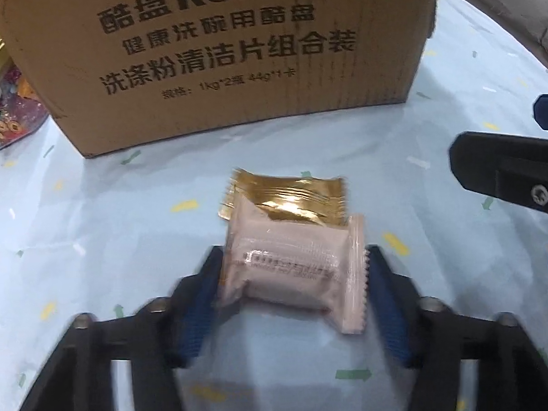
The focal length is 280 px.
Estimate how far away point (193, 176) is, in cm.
15.0
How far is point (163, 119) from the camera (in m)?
0.150
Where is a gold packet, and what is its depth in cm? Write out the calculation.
Location: (286, 198)
Opposite edges: (226, 193), (345, 200)
Size in the image = √((345 - 226)² + (200 - 193)²) = 119 px
Real size ≈ 6.1 cm
Depth = focal length × real size / size in the image = 280 × 6.1 / 119 = 14.4 cm
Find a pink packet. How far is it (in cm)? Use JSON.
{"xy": [291, 263], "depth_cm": 9.8}
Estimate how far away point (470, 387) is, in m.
0.082
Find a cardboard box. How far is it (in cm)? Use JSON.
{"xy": [183, 1], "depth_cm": 9.4}
